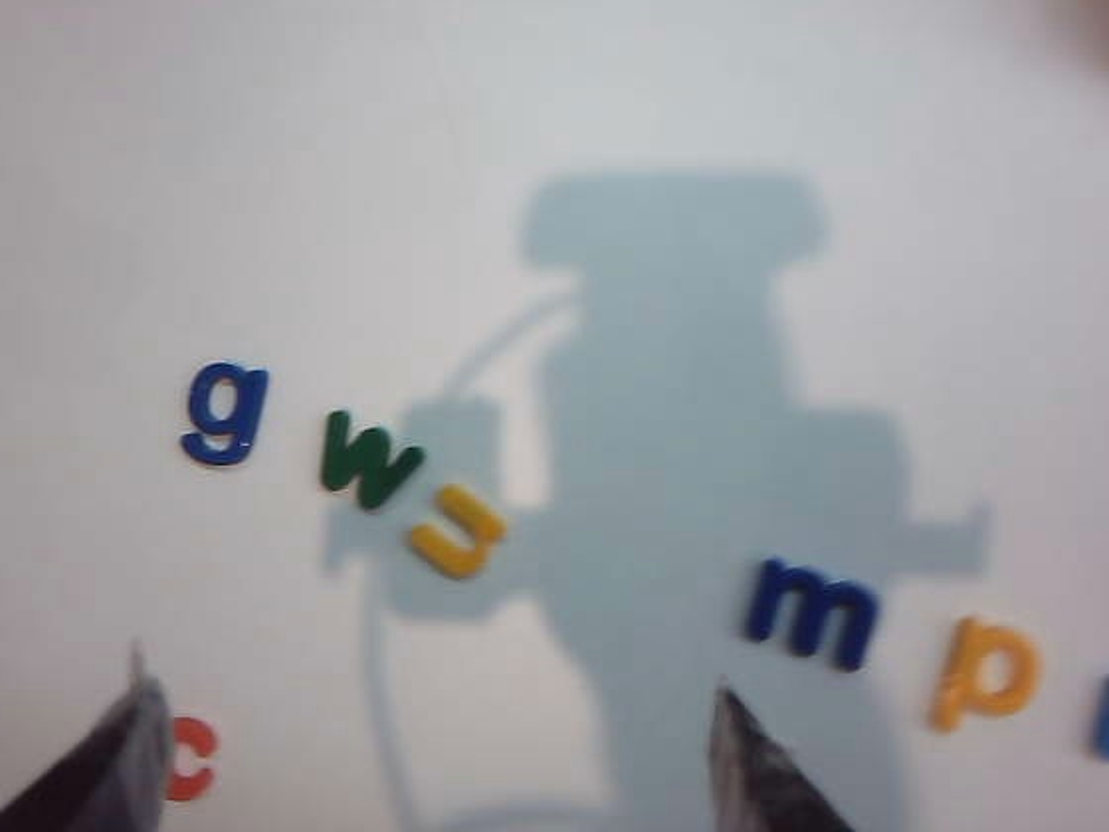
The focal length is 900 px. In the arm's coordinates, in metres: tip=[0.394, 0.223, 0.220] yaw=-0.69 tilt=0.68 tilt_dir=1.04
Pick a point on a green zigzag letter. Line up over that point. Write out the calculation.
Green zigzag letter: pixel (359, 460)
Spot straight below the gripper: (567, 546)
Gap right in the image ≈ -0.064 m
Gap up in the image ≈ 0.025 m
Image right, in the arm's axes = (cos(yaw), sin(yaw)) = (cos(-0.69), sin(-0.69)) = (0.771, -0.637)
Image up, in the arm's axes = (-sin(yaw), cos(yaw)) = (0.637, 0.771)
Move = gap right · image right + gap up · image up = -0.064 · (0.771, -0.637) + 0.025 · (0.637, 0.771) = (-0.033, 0.060) m
New position = tip + move = (0.394, 0.223) + (-0.033, 0.060) = (0.361, 0.283) m
Distance to move = √((-0.033)² + 0.060²) = 0.068 m
Lined up already (within 0.02 m)? 0.068 ≥ 0.02, so no
